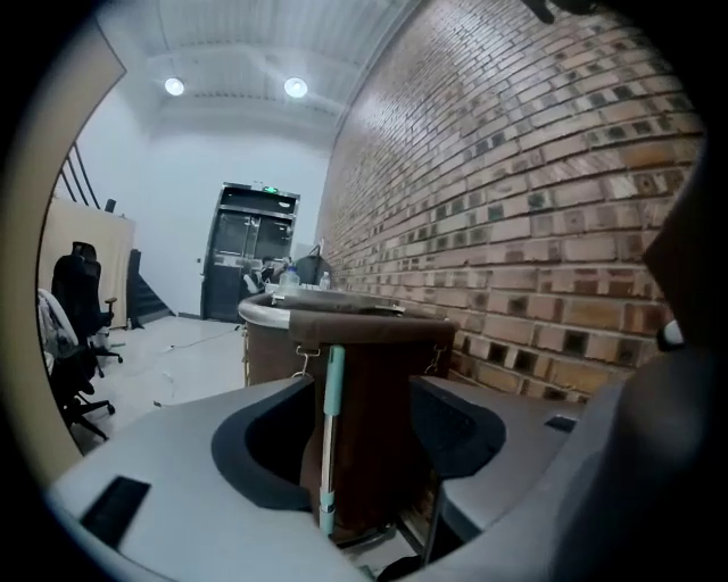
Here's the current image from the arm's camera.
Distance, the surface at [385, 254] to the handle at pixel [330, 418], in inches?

30.6 inches

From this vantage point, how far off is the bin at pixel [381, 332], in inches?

9.1 inches

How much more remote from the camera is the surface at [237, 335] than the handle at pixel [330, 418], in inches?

85.5 inches

